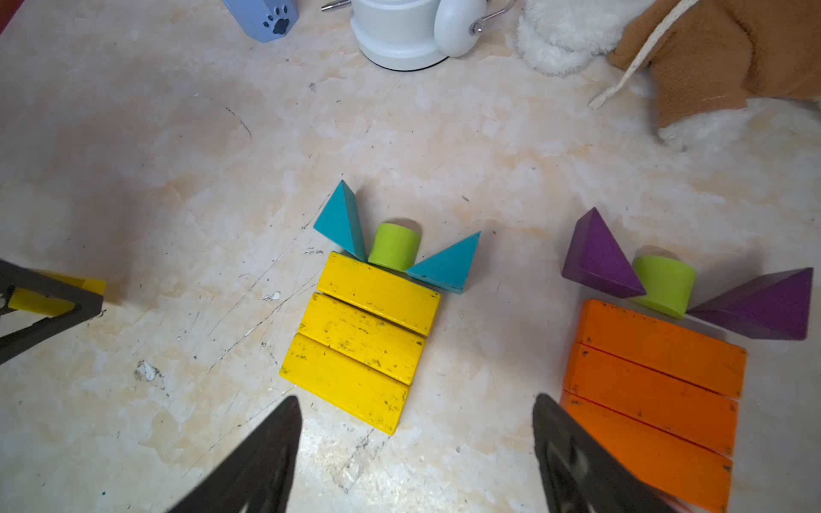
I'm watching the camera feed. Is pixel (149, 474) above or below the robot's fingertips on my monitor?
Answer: below
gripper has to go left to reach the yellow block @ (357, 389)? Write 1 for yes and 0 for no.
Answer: 1
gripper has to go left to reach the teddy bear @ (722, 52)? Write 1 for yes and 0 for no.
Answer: 0
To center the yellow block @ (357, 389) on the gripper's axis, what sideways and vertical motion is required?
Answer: left 3.8 centimeters; down 7.7 centimeters
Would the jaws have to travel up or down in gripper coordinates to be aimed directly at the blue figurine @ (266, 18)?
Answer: up
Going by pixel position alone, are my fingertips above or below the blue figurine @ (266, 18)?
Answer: below
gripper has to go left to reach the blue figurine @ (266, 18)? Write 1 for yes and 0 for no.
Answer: 1
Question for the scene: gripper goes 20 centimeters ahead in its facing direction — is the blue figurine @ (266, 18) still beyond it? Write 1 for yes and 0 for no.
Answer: 1
